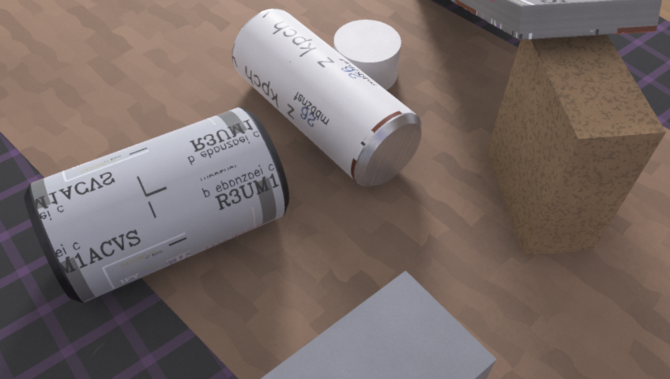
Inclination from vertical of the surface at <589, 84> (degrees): 90°
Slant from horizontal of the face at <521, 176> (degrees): 90°
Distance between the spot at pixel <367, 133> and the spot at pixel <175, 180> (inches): 4 inches
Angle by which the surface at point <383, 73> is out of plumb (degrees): 0°
